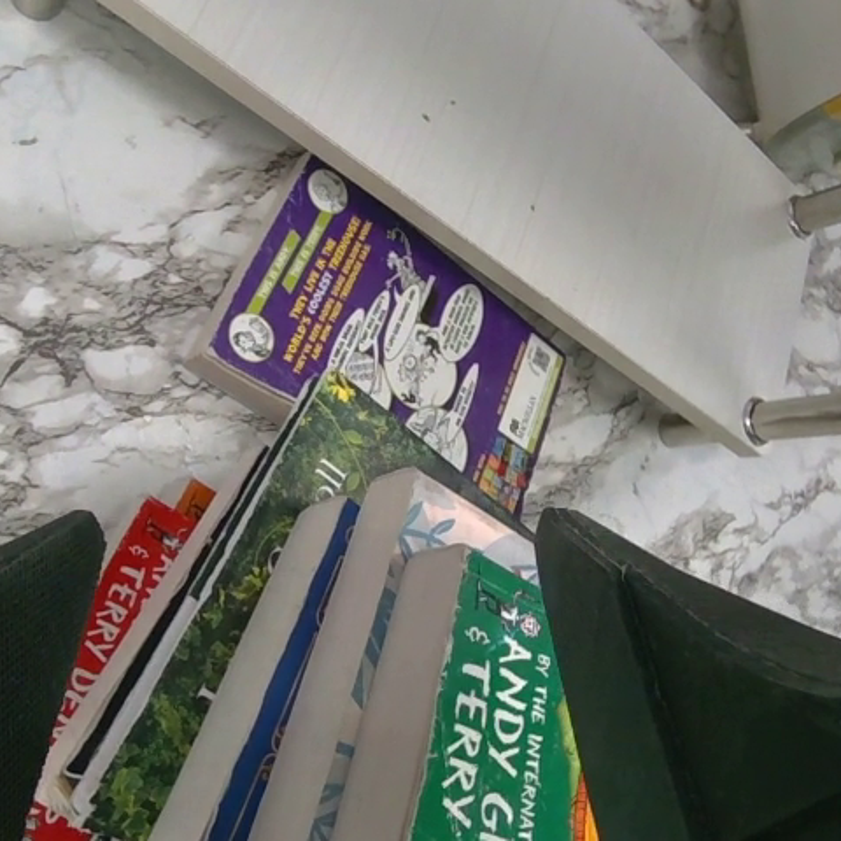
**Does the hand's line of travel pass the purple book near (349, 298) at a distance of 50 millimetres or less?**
no

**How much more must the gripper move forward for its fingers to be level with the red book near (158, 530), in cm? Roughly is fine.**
7

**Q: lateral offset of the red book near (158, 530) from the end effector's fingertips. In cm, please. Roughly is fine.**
left 7

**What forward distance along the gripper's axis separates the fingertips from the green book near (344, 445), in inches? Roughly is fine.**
3

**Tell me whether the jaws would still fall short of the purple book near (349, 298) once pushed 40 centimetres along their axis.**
no

